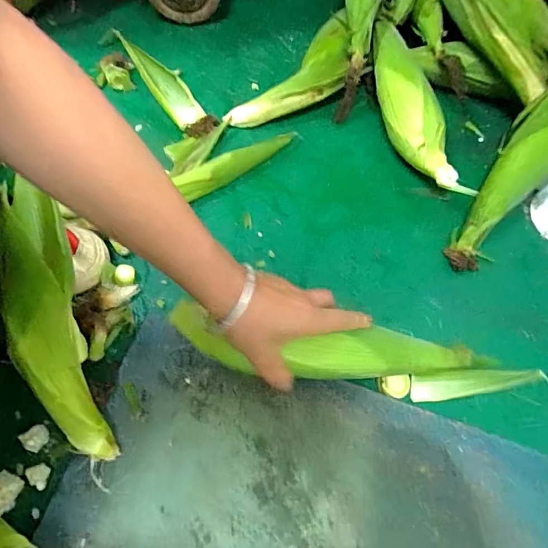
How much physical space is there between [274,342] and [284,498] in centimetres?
15.5

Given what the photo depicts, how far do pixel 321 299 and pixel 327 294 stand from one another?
1.2cm

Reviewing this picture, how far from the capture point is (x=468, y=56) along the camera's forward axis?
58.2cm

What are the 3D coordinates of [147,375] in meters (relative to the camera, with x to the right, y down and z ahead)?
(-0.128, 0.102, 0.410)

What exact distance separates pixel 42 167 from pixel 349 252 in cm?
34.3

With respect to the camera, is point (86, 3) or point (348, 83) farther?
point (86, 3)

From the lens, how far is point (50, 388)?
0.359 m

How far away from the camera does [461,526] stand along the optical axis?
36.4 centimetres

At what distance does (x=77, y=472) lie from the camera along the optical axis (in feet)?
1.200

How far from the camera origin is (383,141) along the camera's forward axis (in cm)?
57.2

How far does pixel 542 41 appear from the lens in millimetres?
538

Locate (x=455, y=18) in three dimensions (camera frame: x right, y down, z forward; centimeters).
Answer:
(25.5, -36.0, 57.1)

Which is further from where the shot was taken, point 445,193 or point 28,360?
point 445,193

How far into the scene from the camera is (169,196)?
27.5 cm

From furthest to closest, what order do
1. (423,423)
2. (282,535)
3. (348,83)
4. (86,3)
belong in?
1. (86,3)
2. (348,83)
3. (423,423)
4. (282,535)

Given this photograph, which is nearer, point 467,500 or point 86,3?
point 467,500

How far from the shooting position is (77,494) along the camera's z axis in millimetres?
360

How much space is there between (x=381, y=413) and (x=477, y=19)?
1.715ft

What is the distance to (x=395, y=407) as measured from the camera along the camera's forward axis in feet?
1.320

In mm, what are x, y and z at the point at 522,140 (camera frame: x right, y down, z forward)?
(307, -165, 502)

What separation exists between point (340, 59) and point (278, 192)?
0.213 meters

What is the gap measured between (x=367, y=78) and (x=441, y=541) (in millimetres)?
577

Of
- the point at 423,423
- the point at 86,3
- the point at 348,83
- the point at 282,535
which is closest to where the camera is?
the point at 282,535
